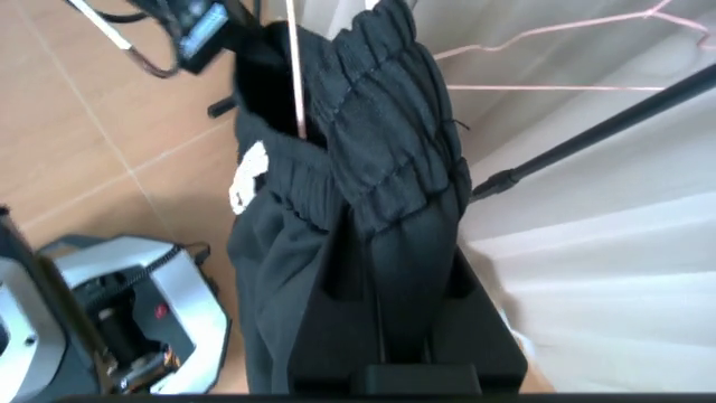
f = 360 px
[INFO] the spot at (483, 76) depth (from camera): 0.847 m.
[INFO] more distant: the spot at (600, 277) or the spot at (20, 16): The spot at (20, 16).
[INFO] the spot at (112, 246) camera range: 0.940 m.
